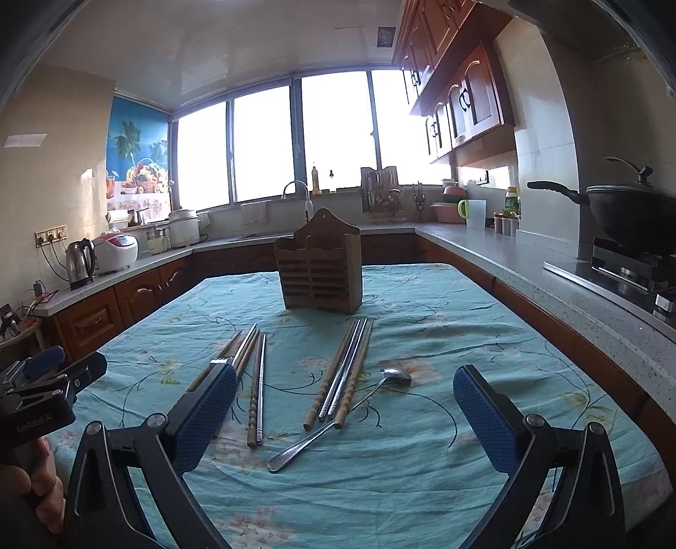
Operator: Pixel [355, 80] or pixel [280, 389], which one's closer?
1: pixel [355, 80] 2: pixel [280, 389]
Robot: 2
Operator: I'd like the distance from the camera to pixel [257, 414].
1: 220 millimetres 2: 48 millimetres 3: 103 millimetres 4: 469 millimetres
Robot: 1
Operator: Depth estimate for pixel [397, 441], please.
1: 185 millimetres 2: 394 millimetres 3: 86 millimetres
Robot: 1
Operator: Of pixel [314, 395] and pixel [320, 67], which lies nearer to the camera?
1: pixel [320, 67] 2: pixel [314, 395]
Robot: 2
